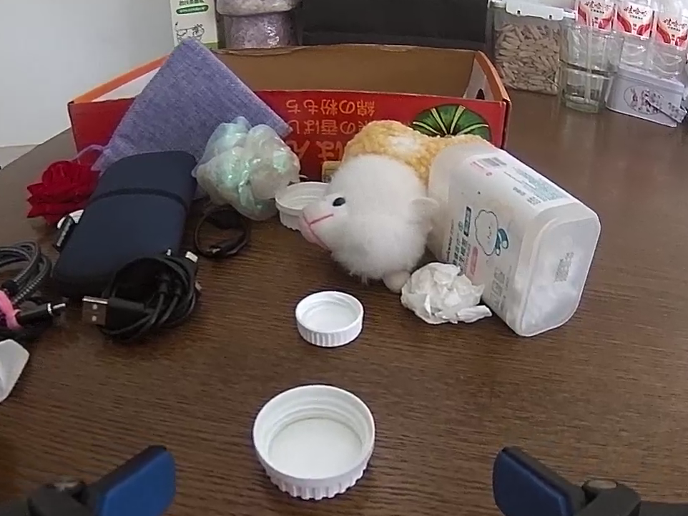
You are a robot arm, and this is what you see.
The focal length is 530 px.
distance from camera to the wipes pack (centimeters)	21.3
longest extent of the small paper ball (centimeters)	3.8
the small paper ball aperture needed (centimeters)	2.7
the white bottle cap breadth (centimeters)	4.1
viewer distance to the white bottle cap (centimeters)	18.3
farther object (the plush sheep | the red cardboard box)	red cardboard box
